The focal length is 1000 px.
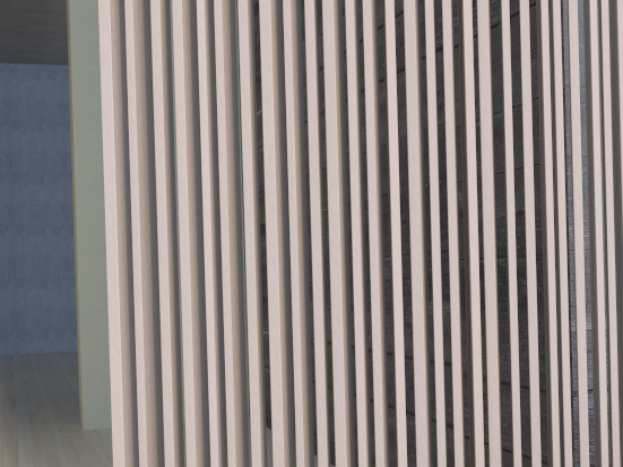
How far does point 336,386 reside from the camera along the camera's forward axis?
137 cm

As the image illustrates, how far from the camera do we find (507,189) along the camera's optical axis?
4.76 feet

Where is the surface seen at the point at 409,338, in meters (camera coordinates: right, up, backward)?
(0.29, -0.31, -2.90)

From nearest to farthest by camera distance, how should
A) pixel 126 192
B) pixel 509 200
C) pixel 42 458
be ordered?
pixel 126 192 → pixel 509 200 → pixel 42 458

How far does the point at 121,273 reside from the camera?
1.29 m

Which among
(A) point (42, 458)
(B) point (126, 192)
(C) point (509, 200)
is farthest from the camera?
(A) point (42, 458)

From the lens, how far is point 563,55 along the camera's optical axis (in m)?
2.07

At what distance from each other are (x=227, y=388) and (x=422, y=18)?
171 cm

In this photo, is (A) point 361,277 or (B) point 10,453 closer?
(A) point 361,277

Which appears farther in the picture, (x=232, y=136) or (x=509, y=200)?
(x=509, y=200)

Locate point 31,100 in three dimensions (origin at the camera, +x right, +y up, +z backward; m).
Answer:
(-2.68, 1.27, -9.81)

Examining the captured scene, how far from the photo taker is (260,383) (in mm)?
1345

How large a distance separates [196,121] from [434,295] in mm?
408

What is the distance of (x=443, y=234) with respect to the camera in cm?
266

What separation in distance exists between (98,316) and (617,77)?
3.59 m

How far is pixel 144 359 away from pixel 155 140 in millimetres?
281

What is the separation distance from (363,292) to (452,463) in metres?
1.37

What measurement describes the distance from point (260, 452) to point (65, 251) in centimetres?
882

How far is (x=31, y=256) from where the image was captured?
32.0ft

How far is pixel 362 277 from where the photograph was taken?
139 centimetres

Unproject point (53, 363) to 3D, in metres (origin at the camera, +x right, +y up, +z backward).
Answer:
(-2.15, -1.09, -8.46)

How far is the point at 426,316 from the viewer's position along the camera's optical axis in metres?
1.44
